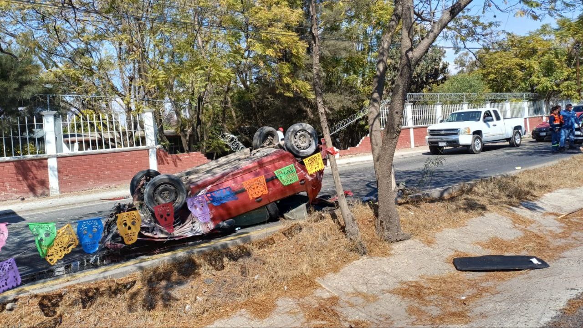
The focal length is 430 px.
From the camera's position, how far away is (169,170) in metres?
17.3

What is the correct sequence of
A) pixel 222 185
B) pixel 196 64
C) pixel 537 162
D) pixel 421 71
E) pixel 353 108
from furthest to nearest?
1. pixel 421 71
2. pixel 353 108
3. pixel 196 64
4. pixel 537 162
5. pixel 222 185

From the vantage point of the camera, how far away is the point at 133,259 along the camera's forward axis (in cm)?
545

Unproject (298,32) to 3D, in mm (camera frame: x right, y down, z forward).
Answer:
(334, -6677, 21734)

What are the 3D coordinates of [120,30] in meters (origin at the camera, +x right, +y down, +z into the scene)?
(-6.95, -5.43, 17.44)

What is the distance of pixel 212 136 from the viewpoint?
21.1m

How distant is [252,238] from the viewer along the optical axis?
19.4ft

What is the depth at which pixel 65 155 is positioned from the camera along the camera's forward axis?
48.8 feet

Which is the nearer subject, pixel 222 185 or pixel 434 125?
pixel 222 185

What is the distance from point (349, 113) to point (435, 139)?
7.09 meters

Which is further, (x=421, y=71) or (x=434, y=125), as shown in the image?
(x=421, y=71)

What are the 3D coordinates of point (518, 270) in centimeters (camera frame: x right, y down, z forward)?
(280, 131, 530)

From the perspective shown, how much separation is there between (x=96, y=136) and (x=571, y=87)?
34.2 m

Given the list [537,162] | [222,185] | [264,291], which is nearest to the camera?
[264,291]

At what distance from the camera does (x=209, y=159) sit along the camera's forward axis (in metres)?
22.9

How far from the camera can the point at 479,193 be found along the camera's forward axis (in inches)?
339

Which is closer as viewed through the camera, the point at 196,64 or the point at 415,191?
the point at 415,191

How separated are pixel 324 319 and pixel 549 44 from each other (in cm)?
3446

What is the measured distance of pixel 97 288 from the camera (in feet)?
14.5

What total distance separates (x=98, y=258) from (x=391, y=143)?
14.1 feet

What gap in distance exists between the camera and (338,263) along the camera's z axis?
5.46 meters

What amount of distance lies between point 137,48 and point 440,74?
2128 centimetres

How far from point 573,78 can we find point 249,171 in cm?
3637
